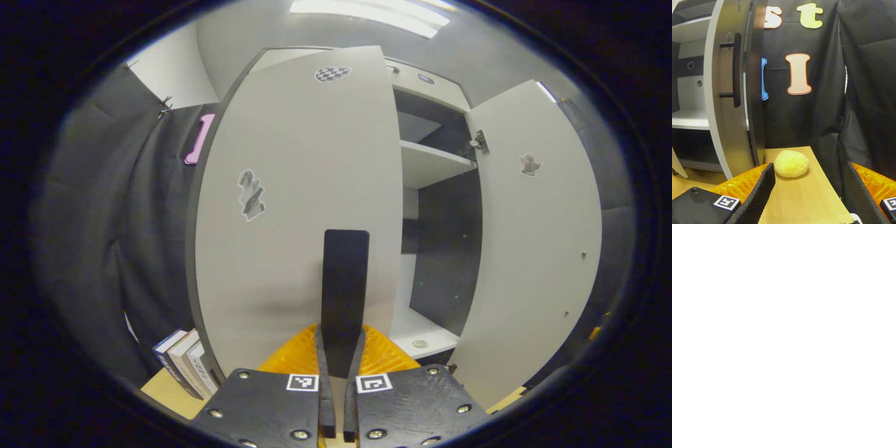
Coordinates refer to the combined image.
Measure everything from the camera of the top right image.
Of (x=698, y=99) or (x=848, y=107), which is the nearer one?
(x=698, y=99)

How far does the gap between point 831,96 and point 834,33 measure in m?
0.163

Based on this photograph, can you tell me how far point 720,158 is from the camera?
0.072 m

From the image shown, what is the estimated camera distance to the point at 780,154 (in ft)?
0.720

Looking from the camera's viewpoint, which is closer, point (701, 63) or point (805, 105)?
point (701, 63)

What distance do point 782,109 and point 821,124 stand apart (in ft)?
0.303

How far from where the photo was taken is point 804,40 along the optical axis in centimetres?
27.1

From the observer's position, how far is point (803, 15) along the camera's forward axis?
25.8 cm

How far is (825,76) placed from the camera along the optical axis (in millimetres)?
289

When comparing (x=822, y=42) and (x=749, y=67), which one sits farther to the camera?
(x=822, y=42)

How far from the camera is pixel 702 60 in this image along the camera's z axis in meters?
0.178

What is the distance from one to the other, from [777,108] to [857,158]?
205 mm

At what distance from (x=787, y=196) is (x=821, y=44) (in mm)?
316

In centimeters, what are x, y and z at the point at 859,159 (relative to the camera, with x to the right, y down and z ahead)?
(15.1, 11.5, 25.9)

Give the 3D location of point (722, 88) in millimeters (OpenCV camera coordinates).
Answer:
(-34, -14, 75)

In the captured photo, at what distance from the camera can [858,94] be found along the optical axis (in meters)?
0.243

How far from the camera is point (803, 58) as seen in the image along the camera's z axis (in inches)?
11.01
